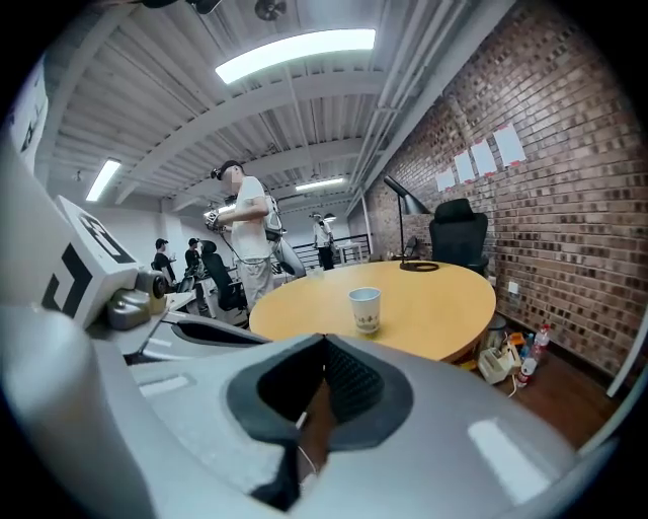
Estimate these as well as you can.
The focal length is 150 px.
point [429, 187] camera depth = 1.8 m
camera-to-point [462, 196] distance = 1.3 m
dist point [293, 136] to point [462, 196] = 2.9 m
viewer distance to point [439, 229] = 1.2 m
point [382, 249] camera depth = 4.4 m
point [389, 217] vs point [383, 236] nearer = point [389, 217]
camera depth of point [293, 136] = 2.4 m
